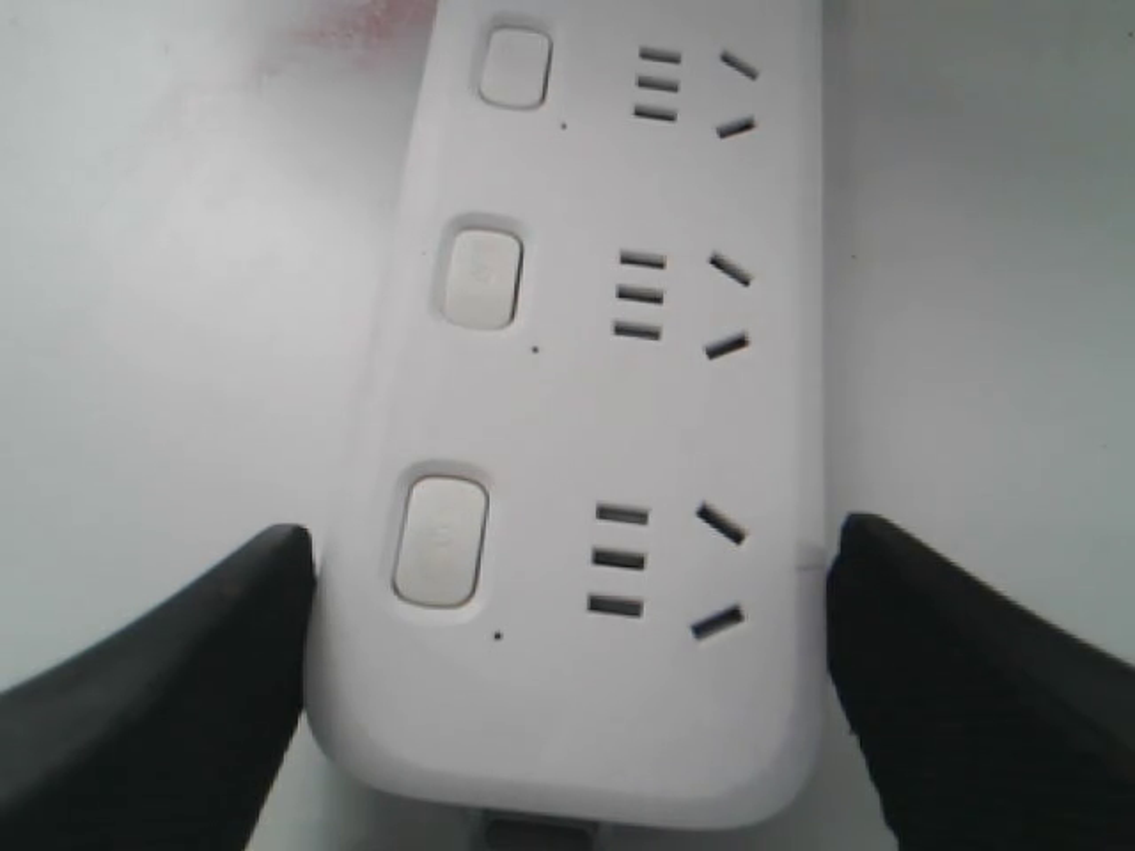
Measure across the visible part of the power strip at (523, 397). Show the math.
Actual size: about 6.5 cm
Opposite edges: (359, 385), (821, 420)
Size in pixels = sqrt((821 - 359)^2 + (420 - 385)^2) = 463 px
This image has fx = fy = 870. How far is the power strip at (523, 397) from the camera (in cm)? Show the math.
Distance from the camera = focal length * actual size / size in pixels = 870 * 6.5 / 463 = 12.2 cm
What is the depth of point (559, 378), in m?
0.12
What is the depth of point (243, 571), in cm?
10.2
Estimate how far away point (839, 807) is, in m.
0.07
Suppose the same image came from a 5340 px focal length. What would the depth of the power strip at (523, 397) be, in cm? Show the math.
Distance from the camera = focal length * actual size / size in pixels = 5340 * 6.5 / 463 = 75.0 cm
